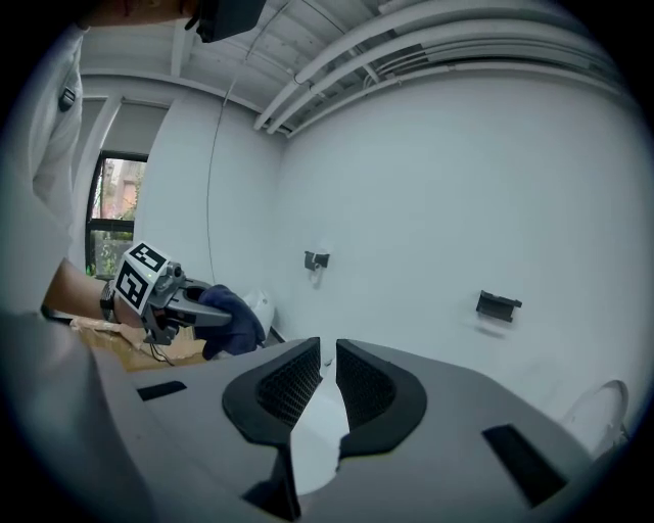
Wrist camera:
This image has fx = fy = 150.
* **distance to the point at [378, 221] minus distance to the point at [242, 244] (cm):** -77.8
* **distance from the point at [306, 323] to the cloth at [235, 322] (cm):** 116.0
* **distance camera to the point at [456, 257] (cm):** 60.0
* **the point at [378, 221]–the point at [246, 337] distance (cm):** 87.7
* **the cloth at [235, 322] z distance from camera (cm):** 21.8
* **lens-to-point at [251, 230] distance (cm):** 170.2
